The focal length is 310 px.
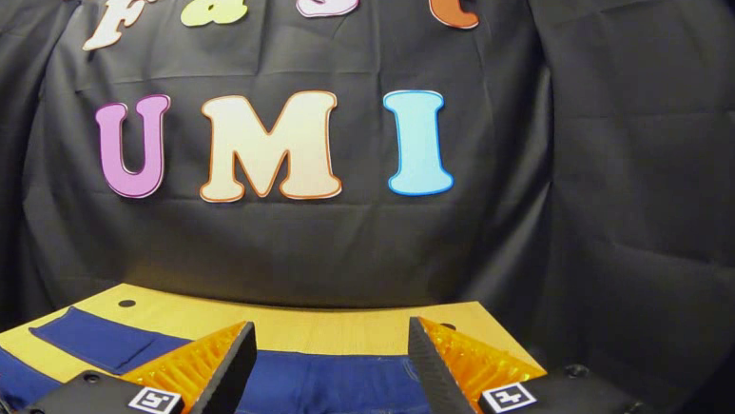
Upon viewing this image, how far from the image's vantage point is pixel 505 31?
73.1 cm

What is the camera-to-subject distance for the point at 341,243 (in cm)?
73.1

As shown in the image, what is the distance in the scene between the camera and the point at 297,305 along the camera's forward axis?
76.5cm

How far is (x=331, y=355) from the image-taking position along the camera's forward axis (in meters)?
0.537

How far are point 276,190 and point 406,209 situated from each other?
12.51 inches

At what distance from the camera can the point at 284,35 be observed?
635 millimetres

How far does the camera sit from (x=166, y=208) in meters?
0.653

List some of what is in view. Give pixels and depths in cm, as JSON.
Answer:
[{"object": "table", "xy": [343, 325], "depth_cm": 68.7}]

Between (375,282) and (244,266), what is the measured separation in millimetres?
339

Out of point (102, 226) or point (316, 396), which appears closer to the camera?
point (316, 396)

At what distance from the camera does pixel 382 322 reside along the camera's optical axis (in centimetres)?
70.9

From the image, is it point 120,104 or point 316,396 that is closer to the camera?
point 316,396

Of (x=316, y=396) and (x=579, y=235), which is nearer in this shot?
(x=316, y=396)

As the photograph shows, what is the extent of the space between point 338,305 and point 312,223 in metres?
0.274

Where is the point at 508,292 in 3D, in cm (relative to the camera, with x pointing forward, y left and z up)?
(87.6, -46.1, -31.7)

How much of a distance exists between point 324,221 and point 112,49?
833mm

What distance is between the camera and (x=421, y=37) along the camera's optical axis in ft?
2.269

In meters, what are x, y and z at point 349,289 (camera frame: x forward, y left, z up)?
(0.766, 0.043, -0.246)
